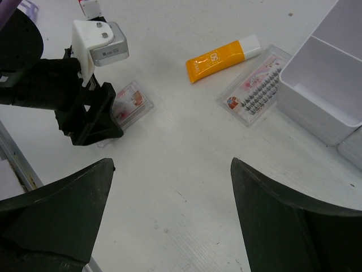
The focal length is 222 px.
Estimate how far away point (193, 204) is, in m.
0.303
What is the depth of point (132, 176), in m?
0.345
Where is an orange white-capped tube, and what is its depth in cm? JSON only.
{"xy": [223, 57], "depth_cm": 33.9}
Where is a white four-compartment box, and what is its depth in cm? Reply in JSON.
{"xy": [322, 85], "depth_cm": 27.2}
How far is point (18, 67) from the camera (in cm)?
18.3
